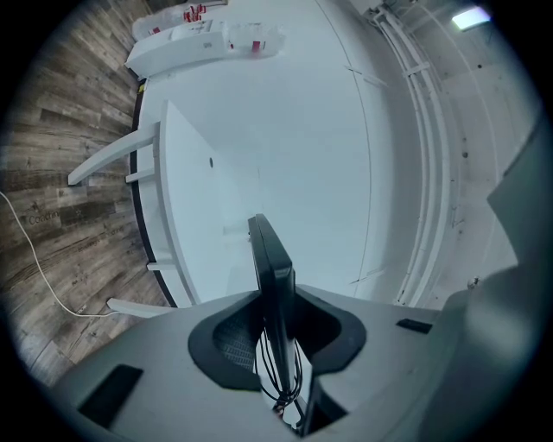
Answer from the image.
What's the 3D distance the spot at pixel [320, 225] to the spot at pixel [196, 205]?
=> 999 mm.
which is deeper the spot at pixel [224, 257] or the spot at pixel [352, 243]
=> The spot at pixel [352, 243].
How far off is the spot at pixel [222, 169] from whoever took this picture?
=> 894 mm.
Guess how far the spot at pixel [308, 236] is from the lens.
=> 1170 mm.
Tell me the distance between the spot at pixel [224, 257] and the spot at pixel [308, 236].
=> 732 mm.
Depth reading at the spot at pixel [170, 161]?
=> 309 mm.
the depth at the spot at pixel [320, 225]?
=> 1170 mm.
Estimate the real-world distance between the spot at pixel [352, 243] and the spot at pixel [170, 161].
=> 1572 mm.
